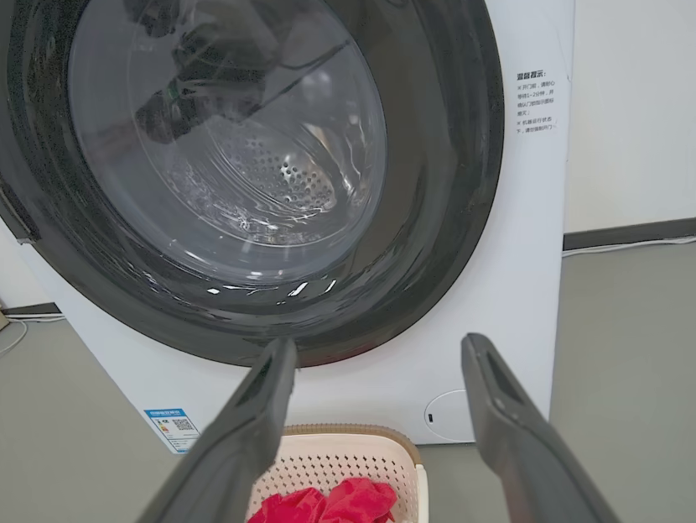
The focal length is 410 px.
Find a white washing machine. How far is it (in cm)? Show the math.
Pixel: (266, 144)
Edge pixels: (0, 214), (562, 214)
Size in the image = 562 − 0 = 562 px
Real size ≈ 54.7 cm
Depth = focal length × real size ÷ size in the image = 410 × 54.7 ÷ 562 = 39.9 cm
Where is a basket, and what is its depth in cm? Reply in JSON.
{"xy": [329, 452], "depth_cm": 52.1}
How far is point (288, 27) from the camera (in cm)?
33.3
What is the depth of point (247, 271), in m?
0.465
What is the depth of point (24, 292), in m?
1.141
